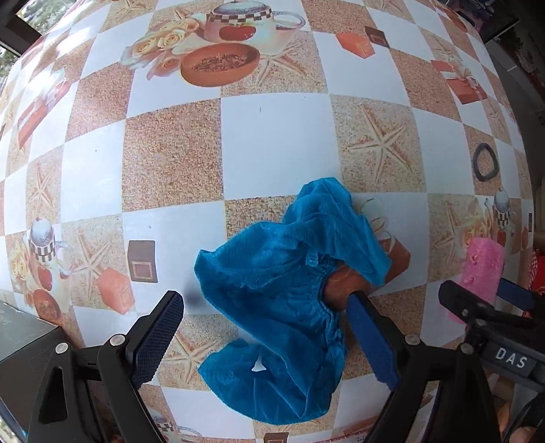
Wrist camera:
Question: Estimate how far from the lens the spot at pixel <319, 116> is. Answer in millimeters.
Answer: Close to 119 millimeters.

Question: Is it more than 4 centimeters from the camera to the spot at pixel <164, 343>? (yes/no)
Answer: yes

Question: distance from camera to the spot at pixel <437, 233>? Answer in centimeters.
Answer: Its depth is about 12.5 centimeters.

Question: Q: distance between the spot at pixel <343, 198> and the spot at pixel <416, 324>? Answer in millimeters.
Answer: I'd say 112 millimeters.

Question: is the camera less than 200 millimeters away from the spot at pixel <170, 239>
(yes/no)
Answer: yes

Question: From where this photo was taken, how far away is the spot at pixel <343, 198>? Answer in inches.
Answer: Close to 4.2 inches.

